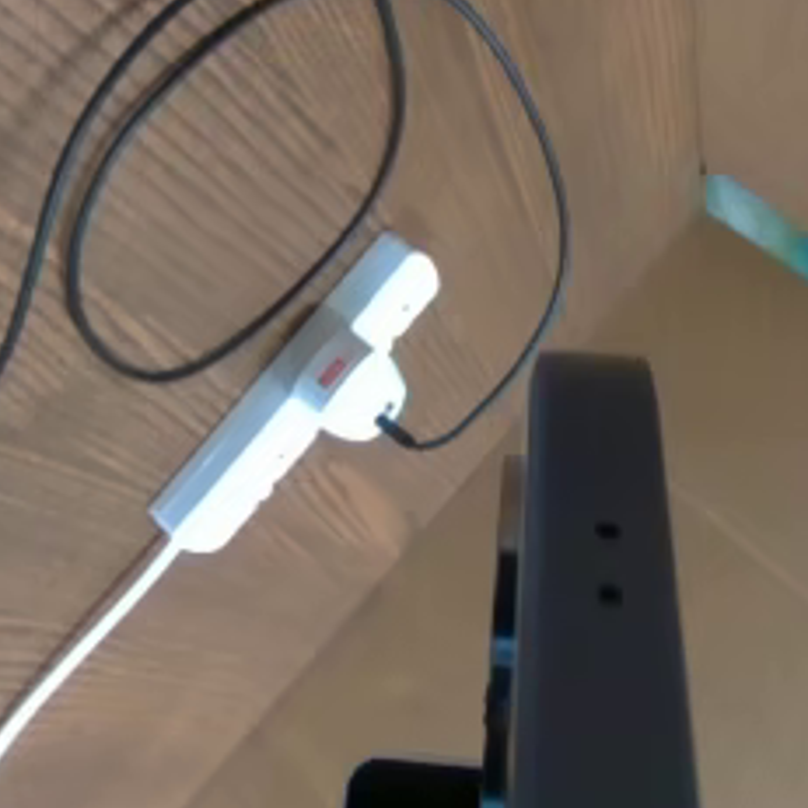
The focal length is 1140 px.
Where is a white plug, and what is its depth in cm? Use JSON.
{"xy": [327, 390], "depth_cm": 58.9}
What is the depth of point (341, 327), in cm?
61.2
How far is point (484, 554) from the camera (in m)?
0.969
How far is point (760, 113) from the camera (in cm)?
79.4
